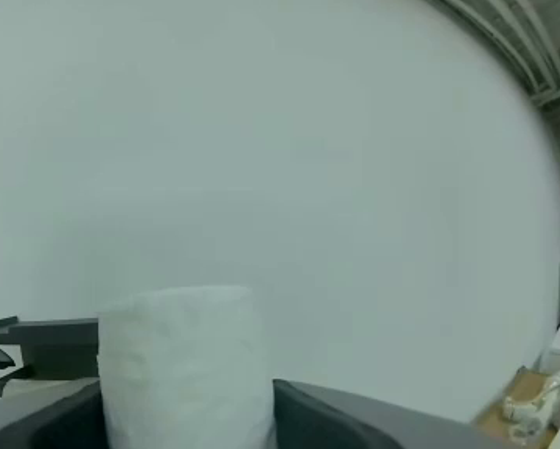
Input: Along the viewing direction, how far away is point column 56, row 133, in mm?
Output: 241 millimetres
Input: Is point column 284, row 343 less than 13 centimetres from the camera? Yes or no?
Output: no
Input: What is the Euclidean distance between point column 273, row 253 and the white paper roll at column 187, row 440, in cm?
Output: 27.6 centimetres
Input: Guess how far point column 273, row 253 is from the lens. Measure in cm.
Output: 33.3 centimetres
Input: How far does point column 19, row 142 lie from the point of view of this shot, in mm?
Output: 212 millimetres
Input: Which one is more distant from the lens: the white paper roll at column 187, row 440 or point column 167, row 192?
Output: point column 167, row 192
